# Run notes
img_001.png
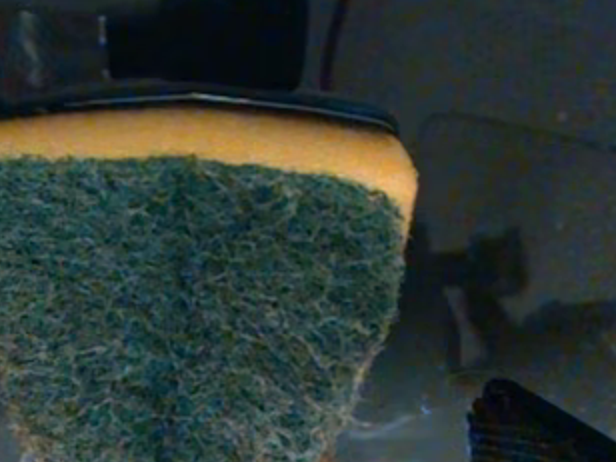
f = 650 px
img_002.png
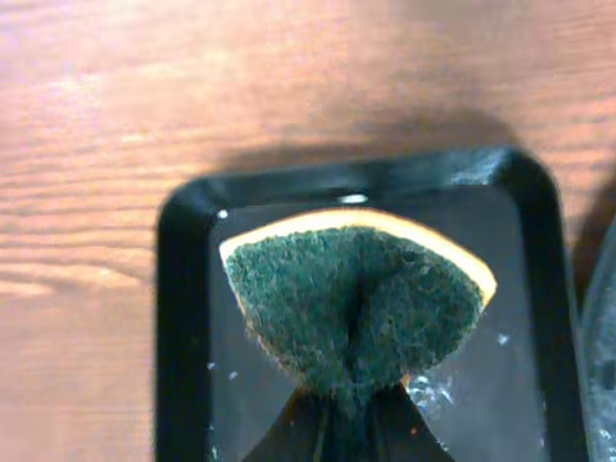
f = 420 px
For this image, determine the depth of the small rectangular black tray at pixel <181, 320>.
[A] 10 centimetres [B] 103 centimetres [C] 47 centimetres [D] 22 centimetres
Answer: [D] 22 centimetres
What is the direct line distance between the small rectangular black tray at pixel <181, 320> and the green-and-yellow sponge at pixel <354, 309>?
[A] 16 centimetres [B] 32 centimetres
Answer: [A] 16 centimetres
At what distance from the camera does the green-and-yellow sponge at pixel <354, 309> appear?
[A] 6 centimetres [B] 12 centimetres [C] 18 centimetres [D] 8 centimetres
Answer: [D] 8 centimetres
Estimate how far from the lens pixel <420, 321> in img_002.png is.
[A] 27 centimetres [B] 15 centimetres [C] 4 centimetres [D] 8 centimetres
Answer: [D] 8 centimetres
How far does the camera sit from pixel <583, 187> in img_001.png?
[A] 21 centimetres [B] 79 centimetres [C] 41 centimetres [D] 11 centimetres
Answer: [D] 11 centimetres
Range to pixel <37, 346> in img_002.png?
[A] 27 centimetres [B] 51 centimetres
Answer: [A] 27 centimetres
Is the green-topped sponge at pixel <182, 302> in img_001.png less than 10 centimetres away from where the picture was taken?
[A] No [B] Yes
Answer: [B] Yes
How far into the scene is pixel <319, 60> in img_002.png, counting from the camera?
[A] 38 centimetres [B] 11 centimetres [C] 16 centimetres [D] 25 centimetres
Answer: [D] 25 centimetres
